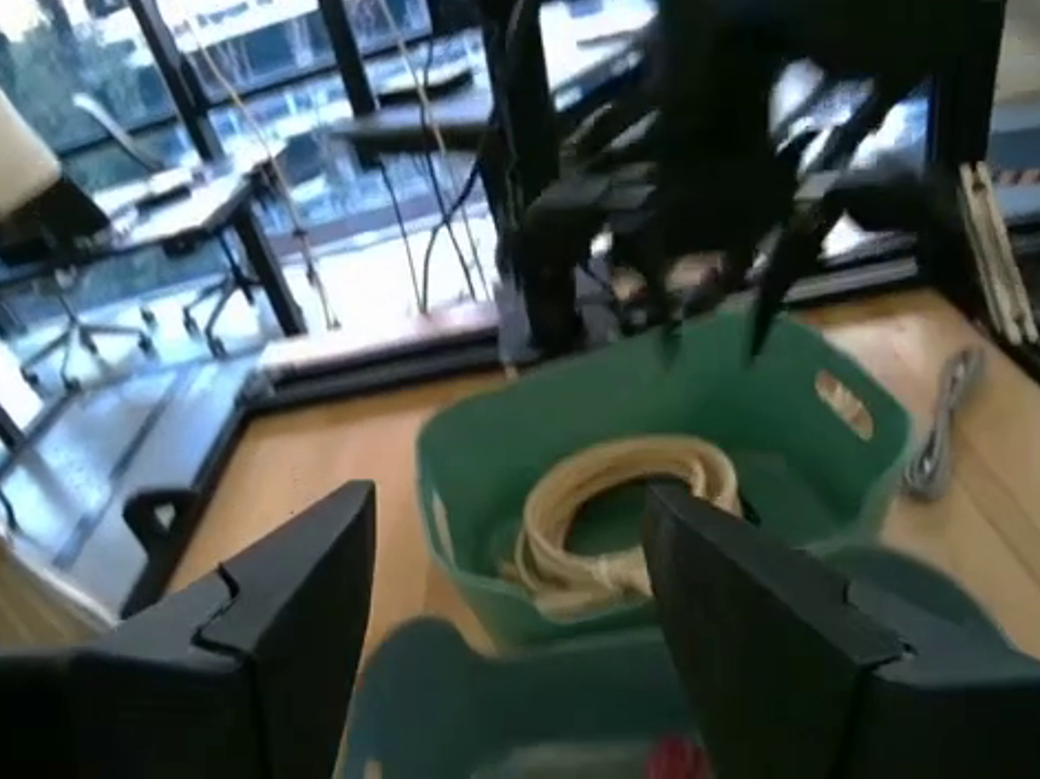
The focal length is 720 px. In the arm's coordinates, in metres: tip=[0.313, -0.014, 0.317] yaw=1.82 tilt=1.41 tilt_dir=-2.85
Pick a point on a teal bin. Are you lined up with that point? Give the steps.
Teal bin: pixel (796, 413)
Where the gripper would land if it went straight down: below the image
Offset right in the image ≈ 0.175 m
Offset up in the image ≈ 0.324 m
Image right, in the arm's axes = (cos(yaw), sin(yaw)) = (cos(1.82), sin(1.82)) = (-0.247, 0.969)
Image up, in the arm's axes = (-sin(yaw), cos(yaw)) = (-0.969, -0.247)
Move = offset right × image right + offset up × image up = 0.175 × (-0.247, 0.969) + 0.324 × (-0.969, -0.247) = (-0.357, 0.090) m
Target = tip + move = (0.313, -0.014) + (-0.357, 0.090) = (-0.044, 0.076) m
Length of the move = √((-0.357)² + 0.090²) = 0.368 m
Lined up (within 0.02 m)? 0.368 ≥ 0.02, so no
